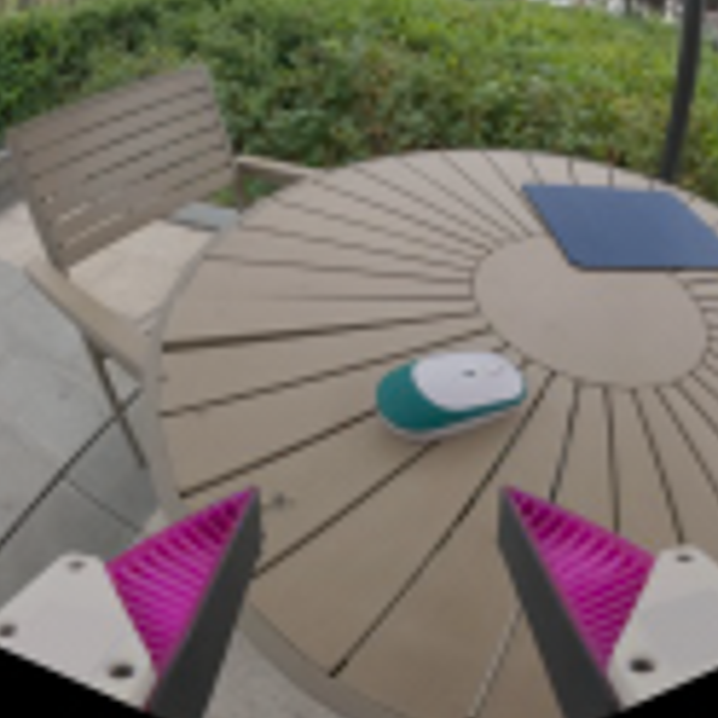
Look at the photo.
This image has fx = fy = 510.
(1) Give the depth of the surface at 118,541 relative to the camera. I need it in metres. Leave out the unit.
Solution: 1.031
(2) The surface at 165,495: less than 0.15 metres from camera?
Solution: No.
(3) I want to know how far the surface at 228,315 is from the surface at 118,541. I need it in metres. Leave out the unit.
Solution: 0.895
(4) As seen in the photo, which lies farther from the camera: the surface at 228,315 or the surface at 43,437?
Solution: surface at 43,437
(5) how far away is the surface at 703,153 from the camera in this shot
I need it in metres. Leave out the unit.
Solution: 1.426
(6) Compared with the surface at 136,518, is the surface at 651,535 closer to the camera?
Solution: Yes.
